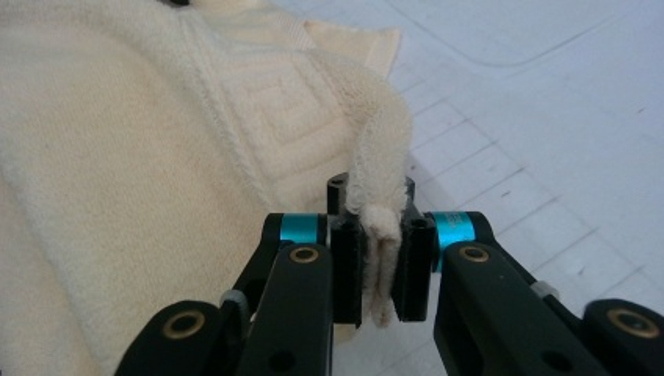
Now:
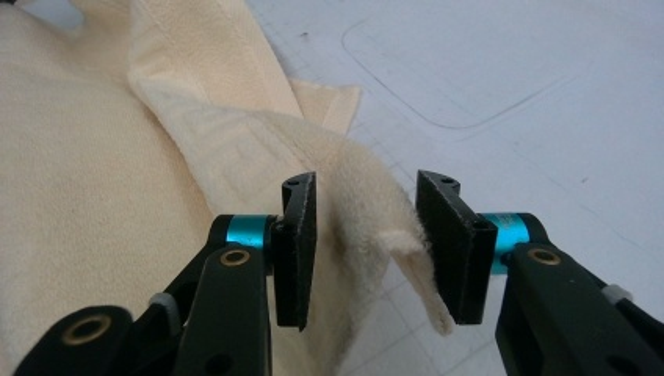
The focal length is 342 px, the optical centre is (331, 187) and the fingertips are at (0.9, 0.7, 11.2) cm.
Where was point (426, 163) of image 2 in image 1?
[474, 98]
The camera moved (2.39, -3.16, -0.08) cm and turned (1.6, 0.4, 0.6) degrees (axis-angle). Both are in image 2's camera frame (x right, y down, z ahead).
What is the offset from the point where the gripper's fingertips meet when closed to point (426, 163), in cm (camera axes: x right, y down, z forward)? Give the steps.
Match in image 1: (474, 98)
Lens distortion: small
Without the rotation = (474, 98) rotated by (-1.6, -0.4, -0.6) degrees = (469, 107)
Disparity in y = 107 - 163 = -56 px
Pixels from centre = 107 - 187 = -80 px
Depth = (focal length * move down - pixels from centre * move ahead) / disparity = (342 * (-3.16) - (-80) * (-0.08)) / (-56) = (-1080.72 - 6.4) / (-56) = -1087.12 / (-56) = 19.4 cm
Right of the camera = (x - centre x) * depth / focal length = (426 - 331) * 19.4 / 342 = 5.4 cm
Down from the camera = (y - centre y) * depth / focal length = (163 - 187) * 19.4 / 342 = -1.4 cm
From the fingertips = (right, down, depth) - fingertips = (5.4, -1.4, 19.4) - (0.9, 0.7, 11.2) = (4.5, -2.1, 8.2) cm
Between the fingers? no
